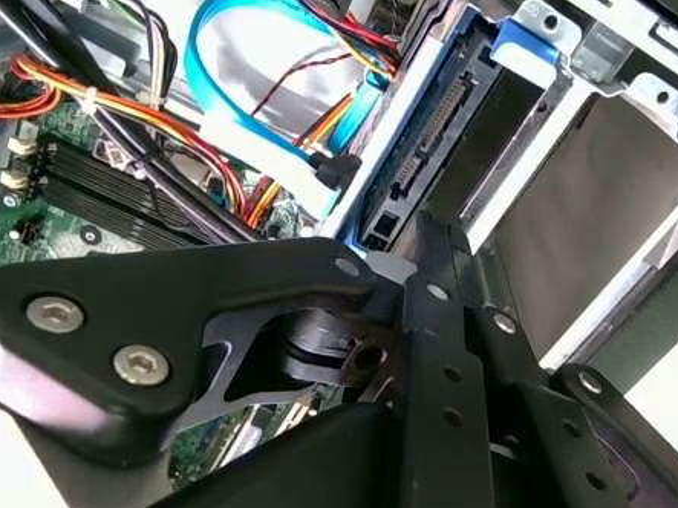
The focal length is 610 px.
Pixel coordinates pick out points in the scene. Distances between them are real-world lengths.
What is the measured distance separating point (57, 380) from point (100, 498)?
1.4 centimetres

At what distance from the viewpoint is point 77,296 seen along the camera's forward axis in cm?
8.0

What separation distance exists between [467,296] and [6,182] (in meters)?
0.276

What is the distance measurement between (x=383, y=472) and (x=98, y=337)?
0.039 metres

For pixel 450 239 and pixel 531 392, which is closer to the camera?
pixel 531 392

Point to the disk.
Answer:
(430, 135)

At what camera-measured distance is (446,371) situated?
94mm

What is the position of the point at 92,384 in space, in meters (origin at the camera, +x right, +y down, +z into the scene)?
(-0.027, 0.015, 0.069)

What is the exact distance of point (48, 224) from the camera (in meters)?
0.354

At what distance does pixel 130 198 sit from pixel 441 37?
0.721 feet

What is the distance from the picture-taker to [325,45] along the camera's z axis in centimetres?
30.7

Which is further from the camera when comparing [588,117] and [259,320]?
[588,117]

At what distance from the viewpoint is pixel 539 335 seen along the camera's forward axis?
0.242 metres

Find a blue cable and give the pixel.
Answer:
(193, 68)

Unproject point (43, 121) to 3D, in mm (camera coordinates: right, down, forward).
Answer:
(-149, -67, 324)

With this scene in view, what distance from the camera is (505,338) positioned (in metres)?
0.118

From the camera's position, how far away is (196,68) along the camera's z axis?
149mm

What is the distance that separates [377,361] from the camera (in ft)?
0.374

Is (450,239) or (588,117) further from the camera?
(588,117)
